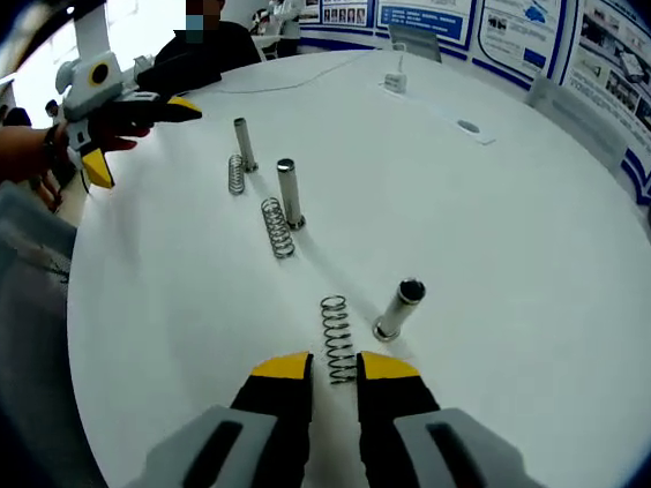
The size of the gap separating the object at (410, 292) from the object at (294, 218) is 9.0 cm.
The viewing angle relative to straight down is 37°.
